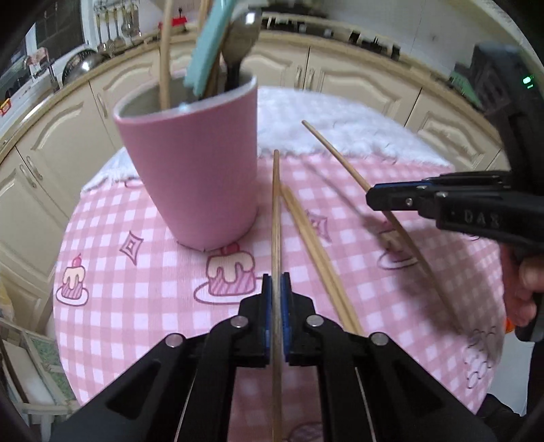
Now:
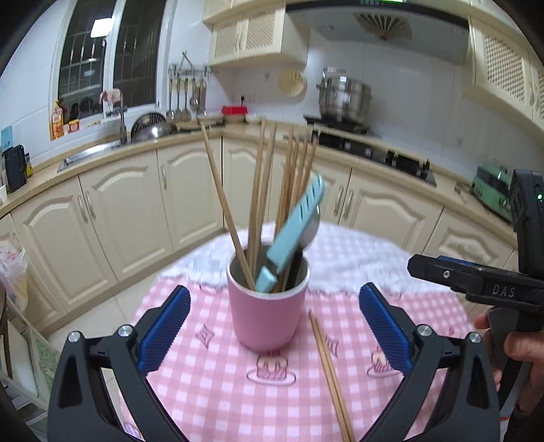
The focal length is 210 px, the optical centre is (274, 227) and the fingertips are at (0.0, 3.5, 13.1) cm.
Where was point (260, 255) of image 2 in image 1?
[175, 87]
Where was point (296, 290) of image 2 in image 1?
[238, 94]
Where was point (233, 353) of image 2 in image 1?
[170, 263]
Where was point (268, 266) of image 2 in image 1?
[187, 98]
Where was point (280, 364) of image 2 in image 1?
[243, 265]
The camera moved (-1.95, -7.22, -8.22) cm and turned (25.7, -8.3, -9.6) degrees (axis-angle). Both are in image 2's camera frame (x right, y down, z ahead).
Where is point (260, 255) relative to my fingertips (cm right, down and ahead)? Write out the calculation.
In image 1: (175, 87)
Lens distortion: too large to triangulate
Depth ≈ 22.6 cm
Right of the camera = (x - centre x) * depth / focal length = (260 - 274) * 22.6 / 210 = -1.5 cm
Down from the camera = (y - centre y) * depth / focal length = (255 - 227) * 22.6 / 210 = 3.0 cm
Offset = (right, down, depth) - fingertips = (-1.5, 3.0, 22.6) - (0.0, 3.5, 13.1) = (-1.5, -0.5, 9.5) cm
Between the fingers? no
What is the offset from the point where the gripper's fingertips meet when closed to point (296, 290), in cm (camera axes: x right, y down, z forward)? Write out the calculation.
In image 1: (238, 94)
Lens distortion: too large to triangulate
Depth ≈ 17.4 cm
Right of the camera ≈ 2.0 cm
Down from the camera ≈ 5.4 cm
Offset = (right, down, depth) - fingertips = (2.0, 5.4, 17.4) - (0.0, 3.5, 13.1) = (2.0, 1.9, 4.3) cm
Between the fingers? no
